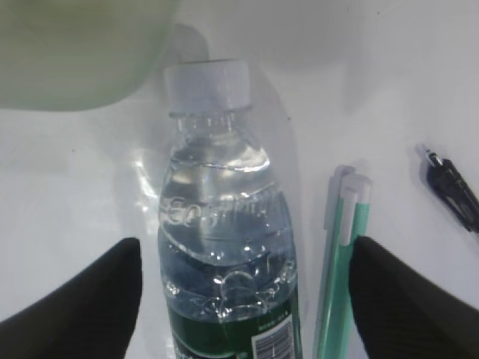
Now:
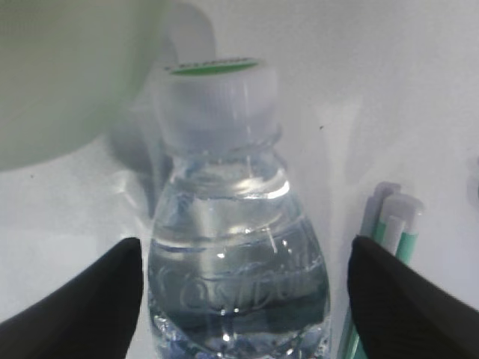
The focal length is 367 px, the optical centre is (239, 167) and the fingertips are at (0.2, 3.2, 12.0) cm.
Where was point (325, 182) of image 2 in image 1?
[294, 163]
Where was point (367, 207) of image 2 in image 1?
[330, 185]
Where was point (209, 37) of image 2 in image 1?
[203, 45]
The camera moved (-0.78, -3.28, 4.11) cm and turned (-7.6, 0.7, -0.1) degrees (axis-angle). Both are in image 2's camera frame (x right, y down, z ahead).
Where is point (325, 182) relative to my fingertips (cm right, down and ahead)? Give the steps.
Same point in image 1: (294, 163)
Lens distortion: small
With the camera's turn undone = (294, 163) rotated by (7.6, -0.7, 0.1) degrees = (290, 114)
Disparity in y = 114 - 182 = -68 px
Pixels from centre = 114 - 167 = -53 px
Depth = (focal length · move down - pixels from centre · move ahead) / disparity = (367 · (-3.28) - (-53) · 4.11) / (-68) = (-1203.76 - (-217.83)) / (-68) = -985.93 / (-68) = 14.5 cm
Right of the camera = (x - centre x) · depth / focal length = (325 - 239) · 14.5 / 367 = 3.4 cm
Down from the camera = (y - centre y) · depth / focal length = (182 - 167) · 14.5 / 367 = 0.6 cm
Offset = (right, down, depth) - fingertips = (3.4, 0.6, 14.5) - (0.2, 3.2, 12.0) = (3.2, -2.6, 2.5) cm
Would closing now pinch that exact spot? no
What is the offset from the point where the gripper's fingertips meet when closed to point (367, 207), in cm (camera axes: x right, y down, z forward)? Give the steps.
Same point in image 1: (330, 185)
Lens distortion: small
With the camera's turn undone = (330, 185) rotated by (7.6, -0.7, 0.1) degrees = (325, 136)
Disparity in y = 136 - 207 = -71 px
Pixels from centre = 136 - 167 = -31 px
Depth = (focal length · move down - pixels from centre · move ahead) / disparity = (367 · (-3.28) - (-31) · 4.11) / (-71) = (-1203.76 - (-127.41)) / (-71) = -1076.35 / (-71) = 15.2 cm
Right of the camera = (x - centre x) · depth / focal length = (367 - 239) · 15.2 / 367 = 5.3 cm
Down from the camera = (y - centre y) · depth / focal length = (207 - 167) · 15.2 / 367 = 1.7 cm
Offset = (right, down, depth) - fingertips = (5.3, 1.7, 15.2) - (0.2, 3.2, 12.0) = (5.1, -1.5, 3.2) cm
Would closing now pinch that exact spot? no
